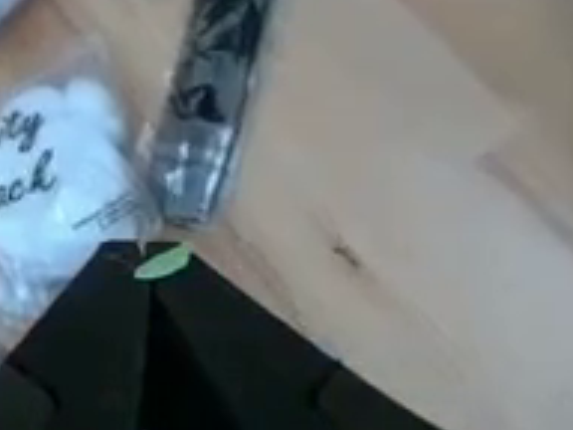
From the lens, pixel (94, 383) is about 7 centimetres away.
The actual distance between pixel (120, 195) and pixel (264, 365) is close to 26 centimetres.
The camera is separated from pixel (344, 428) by 7 centimetres.
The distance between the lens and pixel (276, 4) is 37 centimetres.
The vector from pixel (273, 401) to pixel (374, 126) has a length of 28 centimetres.
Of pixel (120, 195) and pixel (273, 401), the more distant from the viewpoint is pixel (120, 195).
